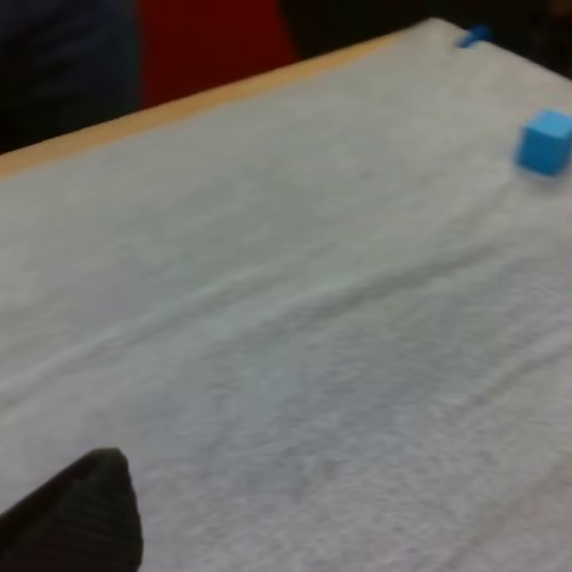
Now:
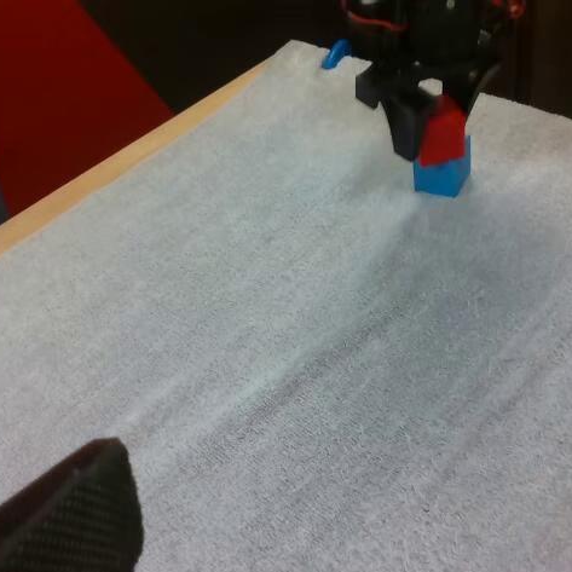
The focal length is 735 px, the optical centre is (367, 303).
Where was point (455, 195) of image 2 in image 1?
[552, 174]
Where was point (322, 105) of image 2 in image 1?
[446, 77]
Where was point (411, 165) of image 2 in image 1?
[518, 141]
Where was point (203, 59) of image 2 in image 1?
[347, 31]
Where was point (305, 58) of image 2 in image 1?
[443, 35]
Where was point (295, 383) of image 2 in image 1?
[360, 297]
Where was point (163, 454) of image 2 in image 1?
[230, 324]
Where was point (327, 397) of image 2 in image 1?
[385, 314]
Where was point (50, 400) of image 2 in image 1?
[144, 261]
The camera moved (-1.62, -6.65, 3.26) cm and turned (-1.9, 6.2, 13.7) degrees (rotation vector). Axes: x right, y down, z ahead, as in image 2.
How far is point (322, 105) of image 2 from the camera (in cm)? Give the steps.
Match in image 1: (446, 77)
Lens distortion: small
With the camera's turn undone = (446, 77) rotated by (1.9, -6.2, -13.7) degrees = (308, 48)
Parallax in y = 48 - 105 = -57 px
Pixels from centre = 48 - 303 = -255 px
Depth = (focal length * move down - pixels from centre * move ahead) / parallax = (735 * (-6.65) - (-255) * 3.26) / (-57) = (-4887.75 - (-831.3)) / (-57) = -4056.45 / (-57) = 71.2 cm
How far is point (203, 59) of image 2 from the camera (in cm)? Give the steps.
Match in image 1: (347, 31)
Lens distortion: small
With the camera's turn undone = (347, 31) rotated by (1.9, -6.2, -13.7) degrees = (198, 22)
Parallax in y = 22 - 59 = -37 px
Pixels from centre = 22 - 303 = -281 px
Depth = (focal length * move down - pixels from centre * move ahead) / parallax = (735 * (-6.65) - (-281) * 3.26) / (-37) = (-4887.75 - (-916.06)) / (-37) = -3971.69 / (-37) = 107.3 cm
